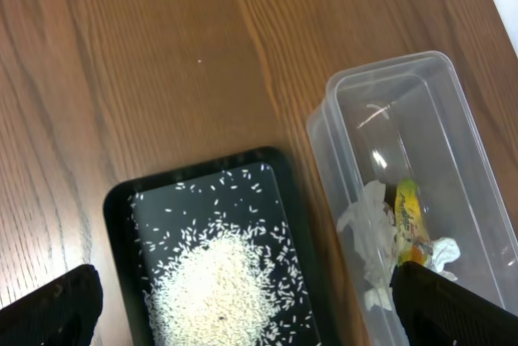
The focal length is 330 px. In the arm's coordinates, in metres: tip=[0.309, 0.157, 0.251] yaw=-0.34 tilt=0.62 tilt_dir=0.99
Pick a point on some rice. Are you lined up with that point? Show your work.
Rice: at (217, 285)
Where the gripper would land, going straight down: (202, 231)
Gap right in the image ≈ 0.017 m
Gap up in the image ≈ -0.055 m
Image right, in the arm's axes = (cos(yaw), sin(yaw)) = (cos(-0.34), sin(-0.34)) = (0.943, -0.333)
Image up, in the arm's axes = (-sin(yaw), cos(yaw)) = (0.333, 0.943)
Move = gap right · image right + gap up · image up = 0.017 · (0.943, -0.333) + (-0.055) · (0.333, 0.943) = (-0.002, -0.058) m
Target = tip + move = (0.309, 0.157) + (-0.002, -0.058) = (0.307, 0.099) m
Length of the move = √((-0.002)² + (-0.058)²) = 0.058 m
Lined up (within 0.02 m)? 0.058 ≥ 0.02, so no
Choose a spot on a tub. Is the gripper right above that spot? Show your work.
Tub: at (443, 135)
Where the gripper would land, going straight down: (202, 231)
Gap right in the image ≈ 0.241 m
Gap up in the image ≈ 0.100 m
Image right, in the arm's axes = (cos(yaw), sin(yaw)) = (cos(-0.34), sin(-0.34)) = (0.943, -0.333)
Image up, in the arm's axes = (-sin(yaw), cos(yaw)) = (0.333, 0.943)
Move = gap right · image right + gap up · image up = 0.241 · (0.943, -0.333) + 0.100 · (0.333, 0.943) = (0.261, 0.014) m
Target = tip + move = (0.309, 0.157) + (0.261, 0.014) = (0.570, 0.171) m
Length of the move = √(0.261² + 0.014²) = 0.261 m
Lined up (within 0.02 m)? 0.261 ≥ 0.02, so no
